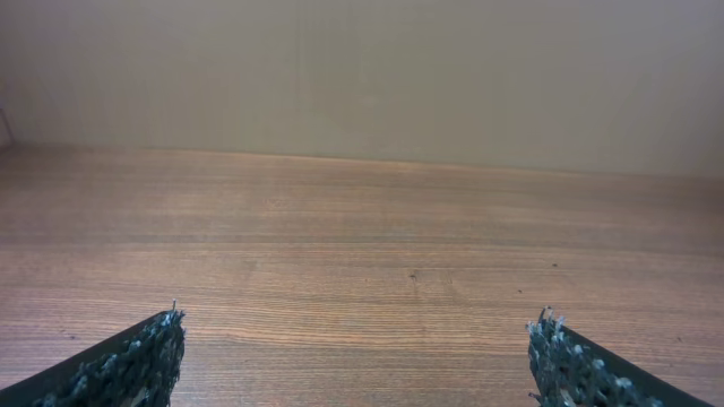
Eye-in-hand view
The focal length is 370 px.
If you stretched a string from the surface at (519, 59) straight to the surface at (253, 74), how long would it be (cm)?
40.6
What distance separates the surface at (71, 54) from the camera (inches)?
21.3
